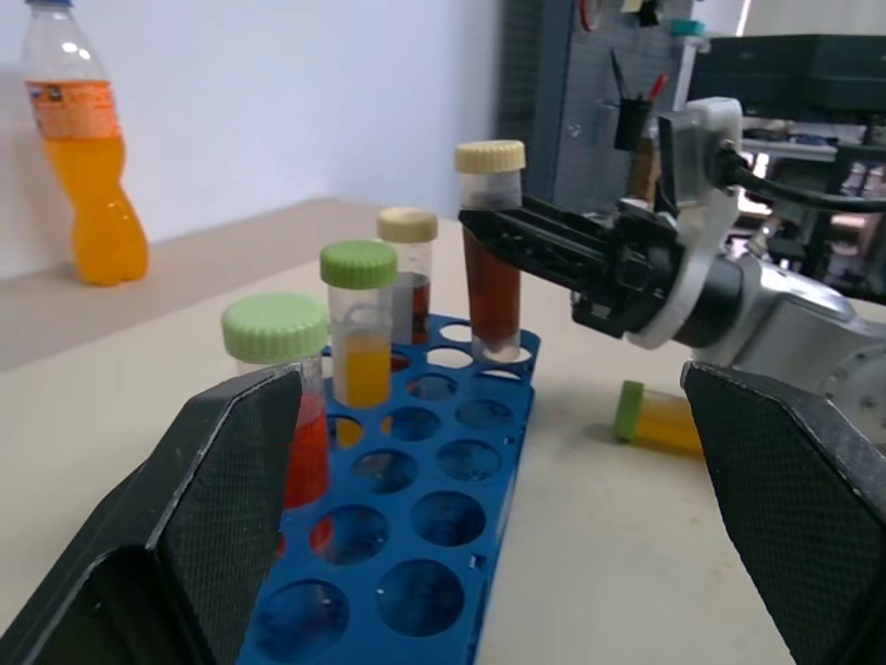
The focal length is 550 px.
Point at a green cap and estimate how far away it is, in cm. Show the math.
Location: (269, 329)
Edges: (223, 328), (327, 328)
Size in the image = 327 - 223 = 104 px
Physical size ≈ 3.2 cm
Depth = focal length · physical size / size in the image = 550 · 3.2 / 104 = 16.9 cm
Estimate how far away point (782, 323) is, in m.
0.258
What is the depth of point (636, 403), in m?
0.302
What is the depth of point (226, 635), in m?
0.068
